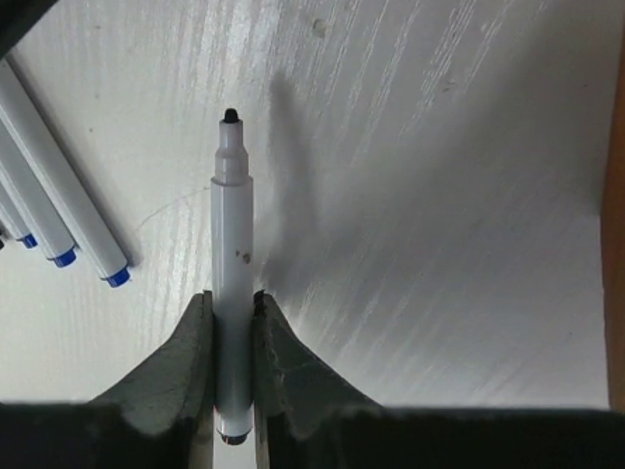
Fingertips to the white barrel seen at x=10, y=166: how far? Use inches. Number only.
3.0
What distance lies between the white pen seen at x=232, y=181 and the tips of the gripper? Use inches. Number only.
1.8
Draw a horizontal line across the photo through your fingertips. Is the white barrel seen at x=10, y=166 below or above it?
above
